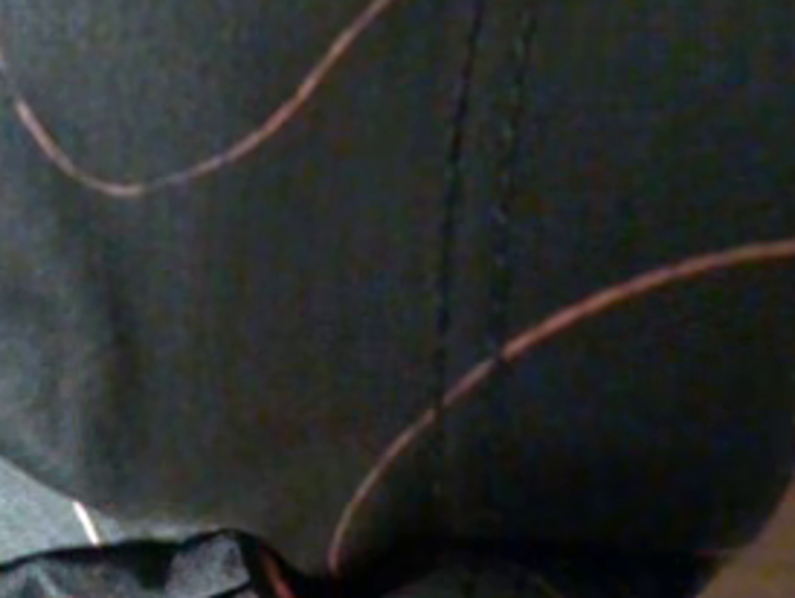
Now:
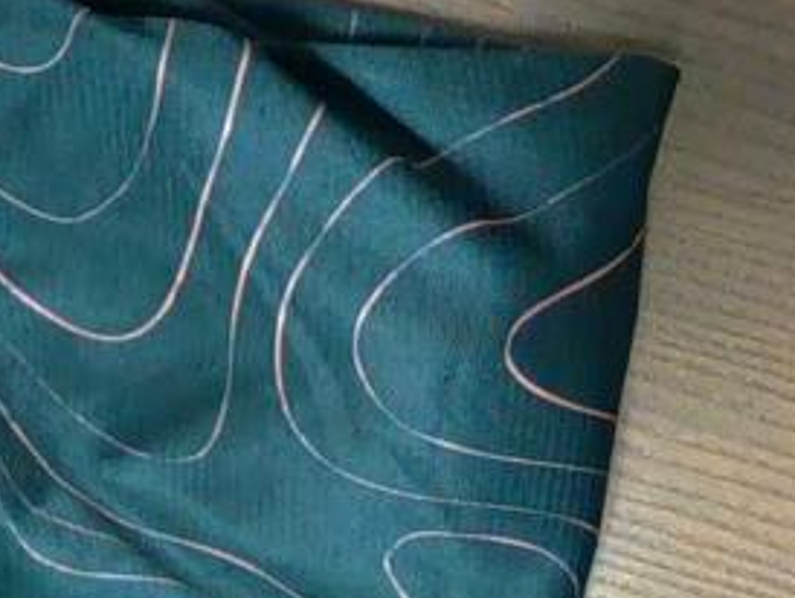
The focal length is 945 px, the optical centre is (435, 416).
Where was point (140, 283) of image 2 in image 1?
out of view
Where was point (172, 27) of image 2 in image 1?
out of view
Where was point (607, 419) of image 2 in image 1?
out of view
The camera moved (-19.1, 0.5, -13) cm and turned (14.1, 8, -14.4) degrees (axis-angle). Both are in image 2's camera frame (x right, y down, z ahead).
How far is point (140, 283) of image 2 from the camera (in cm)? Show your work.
Match in image 1: out of view, so can't triangulate
Depth by eye ≈ 18.6 cm
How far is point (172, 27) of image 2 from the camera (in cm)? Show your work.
Match in image 1: out of view, so can't triangulate
Depth by eye ≈ 17.2 cm
